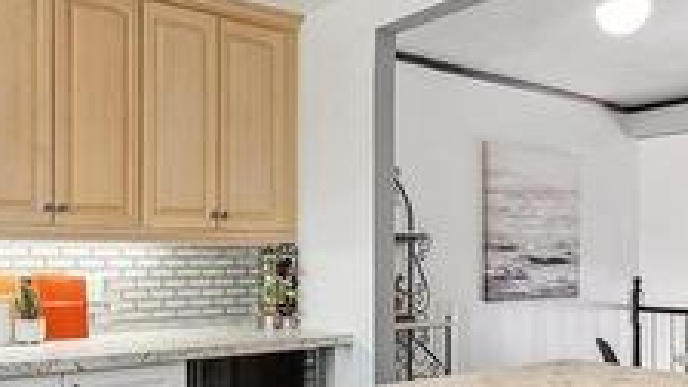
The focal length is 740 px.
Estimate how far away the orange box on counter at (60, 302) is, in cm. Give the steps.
Edges: (60, 271), (60, 340)
Actual size ≈ 27.6 cm
Size in the image = 340 - 271 = 69 px
Distance from the camera = focal length × actual size / size in the image = 740 × 27.6 / 69 = 296.0 cm
